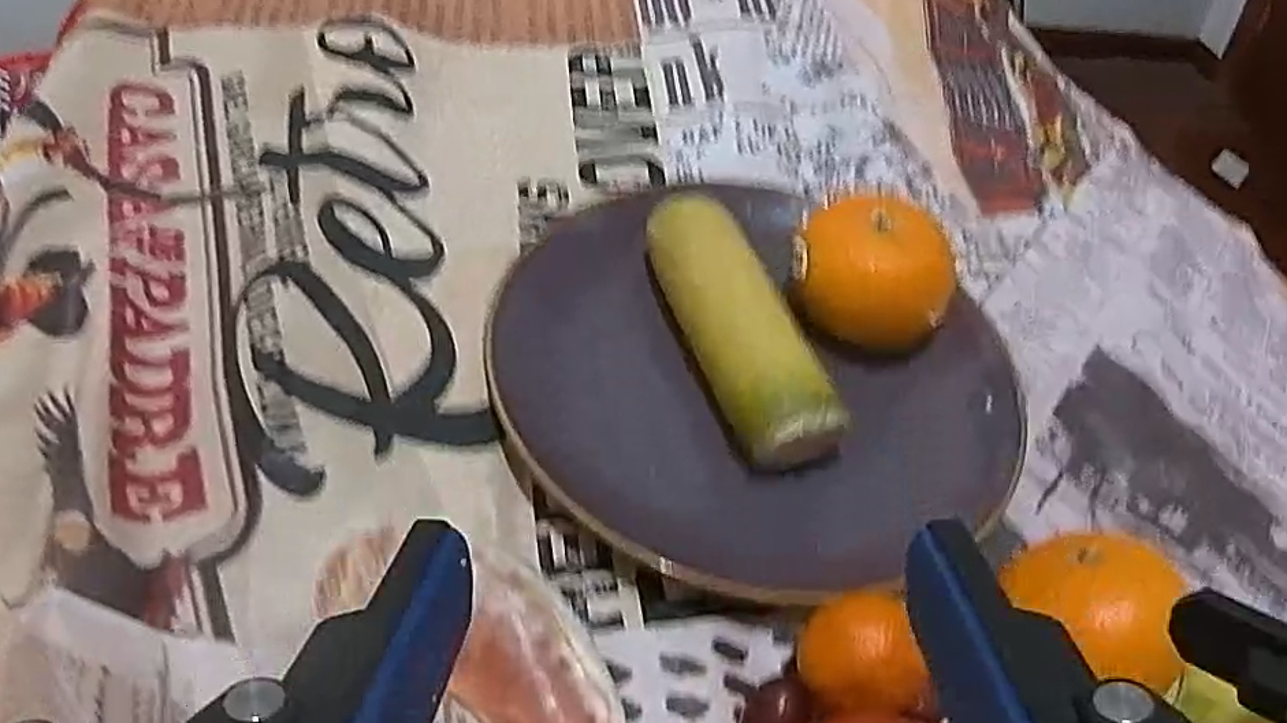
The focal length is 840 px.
required jaw opening for the orange at (877,268) (centimeters) ... 6.2
depth of the orange at (877,268) (centimeters) ... 30.0
